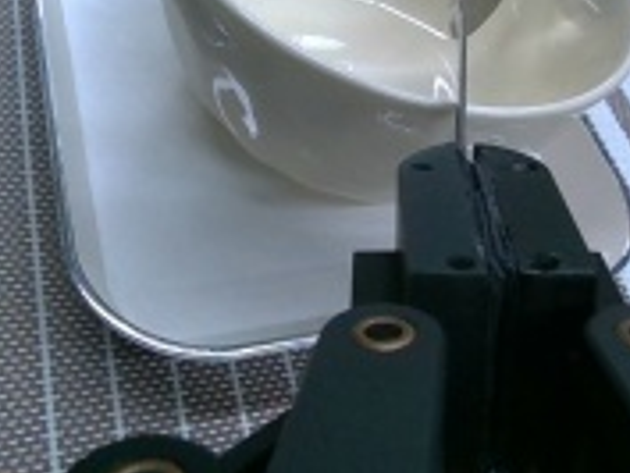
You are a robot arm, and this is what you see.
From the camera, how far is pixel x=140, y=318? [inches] 7.1
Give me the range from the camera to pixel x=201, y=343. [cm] 18.0
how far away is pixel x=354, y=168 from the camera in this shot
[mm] 173
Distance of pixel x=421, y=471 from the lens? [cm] 5.7
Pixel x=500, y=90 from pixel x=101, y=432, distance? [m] 0.133
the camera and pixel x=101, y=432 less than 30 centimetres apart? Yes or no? Yes.
